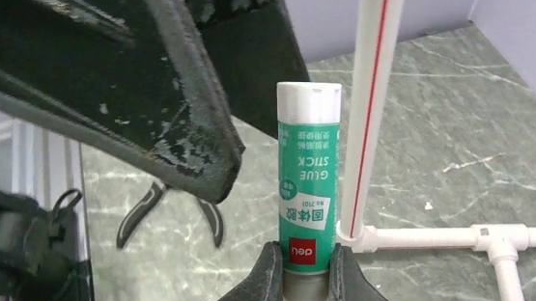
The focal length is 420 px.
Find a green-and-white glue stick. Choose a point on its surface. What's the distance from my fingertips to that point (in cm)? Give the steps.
Where the fingertips would meet: at (314, 256), depth ≈ 14.9 cm
Green-and-white glue stick: at (307, 99), depth ≈ 12.1 cm
Ahead = object depth - fingertip depth = 12.1 - 14.9 = -2.8 cm
Right of the fingertips ≈ -0.1 cm
Down from the fingertips ≈ -4.9 cm
Distance = √(ahead² + right² + down²) = √((-2.8)² + (-0.1)² + (-4.9)²) = 5.6 cm
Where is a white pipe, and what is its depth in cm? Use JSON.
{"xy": [373, 55], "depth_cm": 25.8}
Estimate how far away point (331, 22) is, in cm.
69.7
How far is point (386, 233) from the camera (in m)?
0.52
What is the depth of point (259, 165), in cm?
59.9
